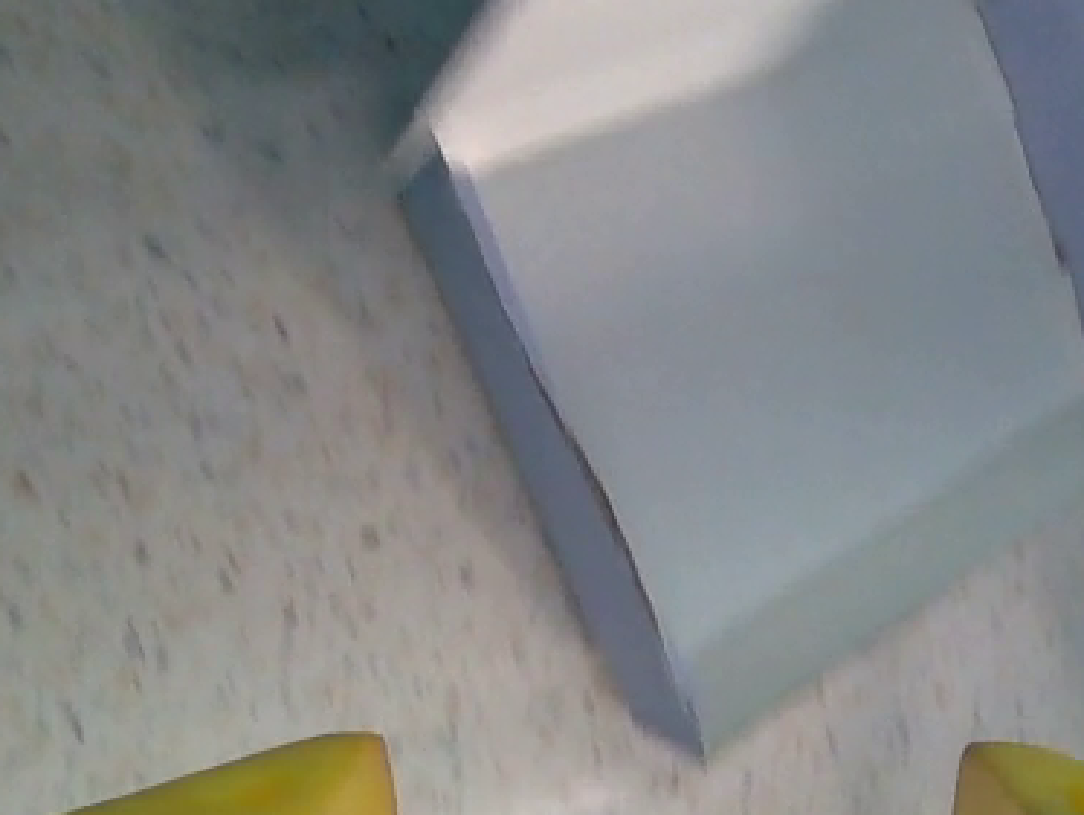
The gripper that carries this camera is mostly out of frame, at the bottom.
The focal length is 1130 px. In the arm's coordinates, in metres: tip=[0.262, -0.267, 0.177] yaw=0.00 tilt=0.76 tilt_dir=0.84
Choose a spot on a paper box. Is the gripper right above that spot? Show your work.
Paper box: at (818, 314)
Where the gripper would land: (248, 595)
Offset right in the image ~ 0.147 m
Offset up in the image ~ 0.068 m
Image right, in the arm's axes = (cos(yaw), sin(yaw)) = (cos(0.00), sin(0.00)) = (1.000, 0.000)
Image up, in the arm's axes = (-sin(yaw), cos(yaw)) = (0.000, 1.000)
Move = offset right * image right + offset up * image up = 0.147 * (1.000, 0.000) + 0.068 * (0.000, 1.000) = (0.147, 0.068) m
New position = tip + move = (0.262, -0.267) + (0.147, 0.068) = (0.409, -0.199) m
Length of the move = sqrt(0.147**2 + 0.068**2) = 0.162 m
Lined up (within 0.02 m)? 0.162 >= 0.02, so no
